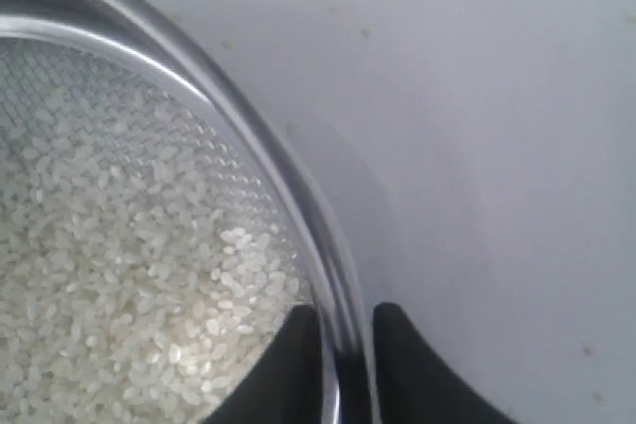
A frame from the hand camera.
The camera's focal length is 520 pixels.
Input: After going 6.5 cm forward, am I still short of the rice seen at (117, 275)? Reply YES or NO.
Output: NO
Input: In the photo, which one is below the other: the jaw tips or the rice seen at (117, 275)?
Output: The jaw tips appear below the rice seen at (117, 275) in the photo.
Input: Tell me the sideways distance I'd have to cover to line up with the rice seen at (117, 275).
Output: That's 5.9 cm to the left.
